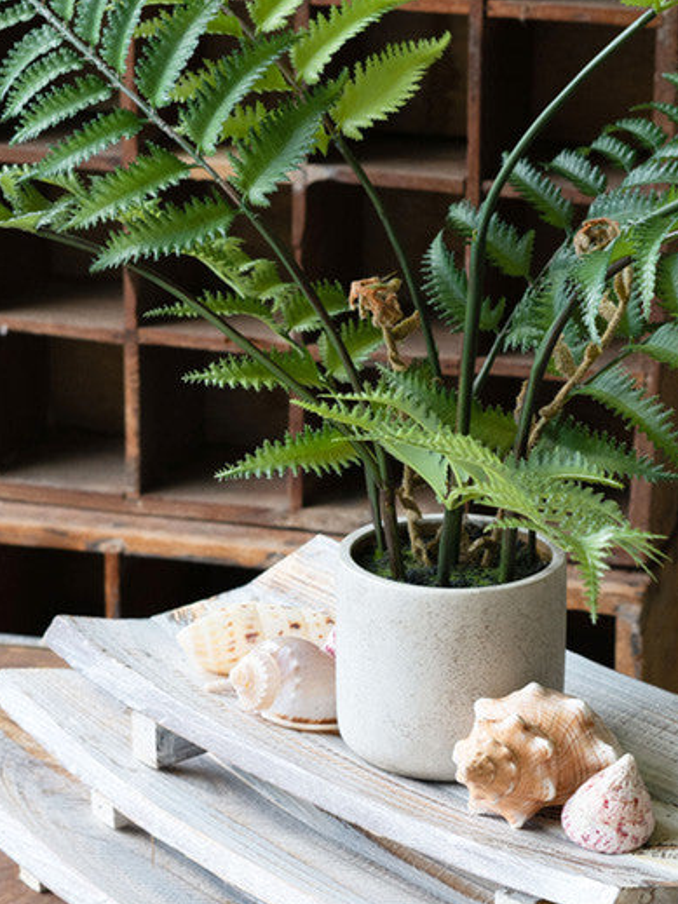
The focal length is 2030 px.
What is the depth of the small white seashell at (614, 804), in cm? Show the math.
Edges: (624, 754), (624, 853)
Real span ≈ 5.7 cm
Span in the image = 853 - 754 = 99 px
Distance = focal length · real span / span in the image = 2030 · 5.7 / 99 = 116.9 cm
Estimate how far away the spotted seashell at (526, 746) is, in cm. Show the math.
Edges: (469, 809), (592, 713)
Real span ≈ 9.2 cm
Span in the image = √((592 - 469)² + (809 - 713)²) = 156 px
Distance = focal length · real span / span in the image = 2030 · 9.2 / 156 = 119.7 cm
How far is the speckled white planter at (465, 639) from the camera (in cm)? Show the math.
Edges: (368, 530), (368, 762)
Real span ≈ 14.3 cm
Span in the image = 762 - 530 = 232 px
Distance = focal length · real span / span in the image = 2030 · 14.3 / 232 = 125.1 cm
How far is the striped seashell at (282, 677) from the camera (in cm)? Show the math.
Edges: (228, 679), (336, 679)
Real span ≈ 7.1 cm
Span in the image = 336 - 228 = 108 px
Distance = focal length · real span / span in the image = 2030 · 7.1 / 108 = 133.5 cm
